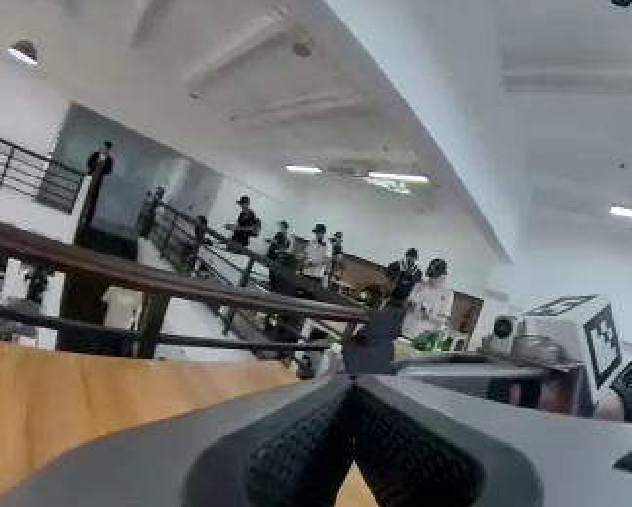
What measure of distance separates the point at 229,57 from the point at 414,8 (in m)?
3.159

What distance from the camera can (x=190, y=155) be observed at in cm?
513.9

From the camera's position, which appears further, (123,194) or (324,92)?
(123,194)

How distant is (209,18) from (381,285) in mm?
4646

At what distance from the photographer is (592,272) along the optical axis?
9.149ft

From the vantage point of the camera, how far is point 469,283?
392.8 centimetres

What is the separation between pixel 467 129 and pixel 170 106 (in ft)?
16.261

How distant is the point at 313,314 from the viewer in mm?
1247

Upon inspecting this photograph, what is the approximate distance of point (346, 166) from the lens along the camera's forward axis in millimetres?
4895

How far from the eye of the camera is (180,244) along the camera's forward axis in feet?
13.872

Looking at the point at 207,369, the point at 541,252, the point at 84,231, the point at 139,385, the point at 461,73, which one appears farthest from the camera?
the point at 84,231

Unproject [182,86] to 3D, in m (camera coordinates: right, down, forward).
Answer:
(-2.423, -2.889, 4.627)

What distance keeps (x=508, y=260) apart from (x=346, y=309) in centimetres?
297.0

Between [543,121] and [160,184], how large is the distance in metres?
5.916

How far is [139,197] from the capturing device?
5058mm

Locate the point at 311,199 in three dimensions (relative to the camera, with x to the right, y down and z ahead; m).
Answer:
(-0.114, -1.121, 6.137)

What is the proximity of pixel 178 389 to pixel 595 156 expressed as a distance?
3.662 metres

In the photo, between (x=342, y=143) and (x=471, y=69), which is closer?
(x=471, y=69)

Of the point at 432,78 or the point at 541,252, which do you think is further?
the point at 541,252

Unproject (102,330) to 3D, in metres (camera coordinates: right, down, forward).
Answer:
(-0.604, 0.222, 0.751)

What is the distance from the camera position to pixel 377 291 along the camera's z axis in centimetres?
492.9

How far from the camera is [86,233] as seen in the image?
4363mm

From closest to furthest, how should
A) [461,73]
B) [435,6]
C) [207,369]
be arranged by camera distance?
1. [207,369]
2. [435,6]
3. [461,73]
